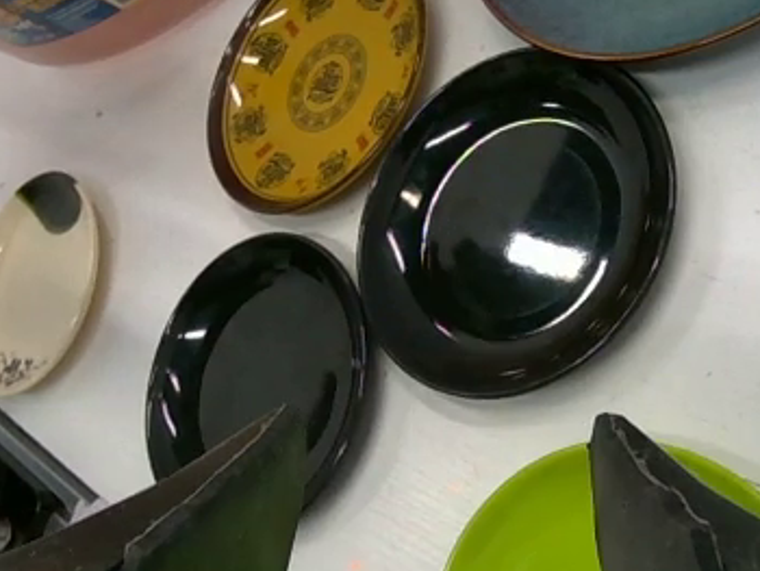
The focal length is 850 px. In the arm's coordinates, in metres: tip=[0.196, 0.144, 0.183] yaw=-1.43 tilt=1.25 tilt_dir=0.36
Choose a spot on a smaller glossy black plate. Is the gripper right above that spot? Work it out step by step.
Smaller glossy black plate: pixel (268, 331)
Spot straight below the gripper: (744, 510)
Offset right in the picture ≈ -0.225 m
Offset up in the picture ≈ 0.096 m
Picture right, in the arm's axes = (cos(yaw), sin(yaw)) = (cos(-1.43), sin(-1.43)) = (0.140, -0.990)
Picture up, in the arm's axes = (-sin(yaw), cos(yaw)) = (0.990, 0.140)
Move = offset right × picture right + offset up × picture up = -0.225 × (0.140, -0.990) + 0.096 × (0.990, 0.140) = (0.064, 0.236) m
Goal = tip + move = (0.196, 0.144) + (0.064, 0.236) = (0.260, 0.380) m
Length of the move = √(0.064² + 0.236²) = 0.245 m
Lined up (within 0.02 m)? 0.245 ≥ 0.02, so no
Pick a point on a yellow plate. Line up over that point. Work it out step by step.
Yellow plate: pixel (315, 83)
Spot straight below the gripper: (744, 510)
Offset right in the picture ≈ -0.207 m
Offset up in the picture ≈ 0.232 m
Picture right, in the arm's axes = (cos(yaw), sin(yaw)) = (cos(-1.43), sin(-1.43)) = (0.140, -0.990)
Picture up, in the arm's axes = (-sin(yaw), cos(yaw)) = (0.990, 0.140)
Move = offset right × picture right + offset up × picture up = -0.207 × (0.140, -0.990) + 0.232 × (0.990, 0.140) = (0.201, 0.237) m
Goal = tip + move = (0.196, 0.144) + (0.201, 0.237) = (0.397, 0.381) m
Length of the move = √(0.201² + 0.237²) = 0.311 m
Lined up before the move (within 0.02 m)? 0.311 ≥ 0.02, so no
